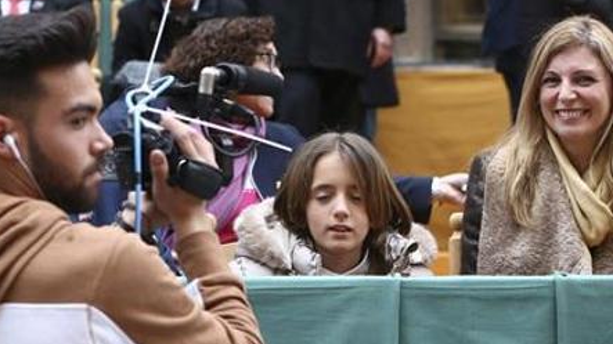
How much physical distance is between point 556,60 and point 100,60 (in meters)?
7.91

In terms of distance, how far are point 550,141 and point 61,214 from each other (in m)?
4.54

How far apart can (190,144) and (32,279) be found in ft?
1.45

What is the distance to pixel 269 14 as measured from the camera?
1829 cm

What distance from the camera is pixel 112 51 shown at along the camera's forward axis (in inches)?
734

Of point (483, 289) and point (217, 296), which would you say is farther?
point (483, 289)

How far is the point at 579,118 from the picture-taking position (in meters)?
11.2

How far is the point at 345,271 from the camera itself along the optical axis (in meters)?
11.5

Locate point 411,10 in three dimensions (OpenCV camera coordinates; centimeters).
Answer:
(53, -82, 2110)

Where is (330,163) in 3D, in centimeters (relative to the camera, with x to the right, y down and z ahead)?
(6, -2, 1150)

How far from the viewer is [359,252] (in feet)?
37.7

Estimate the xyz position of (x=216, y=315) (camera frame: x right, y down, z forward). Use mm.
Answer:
(-150, 240, 6974)

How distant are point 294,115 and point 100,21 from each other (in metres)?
1.64

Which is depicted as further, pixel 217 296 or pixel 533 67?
pixel 533 67

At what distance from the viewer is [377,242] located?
11548mm

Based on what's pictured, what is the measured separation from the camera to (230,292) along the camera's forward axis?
709 centimetres

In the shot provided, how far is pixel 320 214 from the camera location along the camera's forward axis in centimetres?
1141

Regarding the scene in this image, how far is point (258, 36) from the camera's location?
13445mm

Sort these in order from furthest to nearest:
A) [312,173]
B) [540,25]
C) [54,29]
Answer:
[540,25]
[312,173]
[54,29]

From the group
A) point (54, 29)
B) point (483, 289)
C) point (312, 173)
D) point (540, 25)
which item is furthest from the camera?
point (540, 25)

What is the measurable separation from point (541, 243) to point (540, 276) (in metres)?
0.88

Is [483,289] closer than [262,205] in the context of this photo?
Yes

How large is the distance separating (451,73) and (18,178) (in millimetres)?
13116
